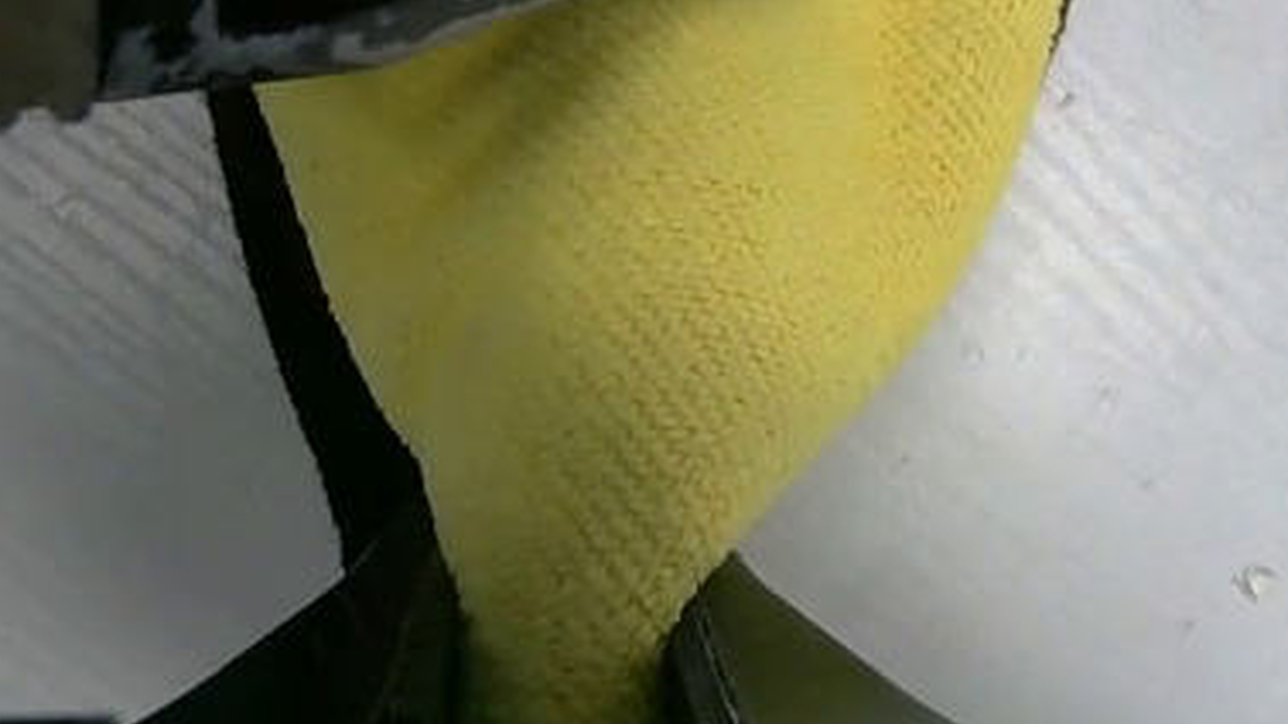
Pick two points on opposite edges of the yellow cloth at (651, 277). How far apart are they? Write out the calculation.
True size: about 6.1 cm
Opposite edges: (272, 127), (888, 371)
Size in the image = sqrt((888 - 272)^2 + (371 - 127)^2) = 663 px
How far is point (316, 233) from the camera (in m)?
0.123
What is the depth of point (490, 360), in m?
0.107
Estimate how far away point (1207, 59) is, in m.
0.149
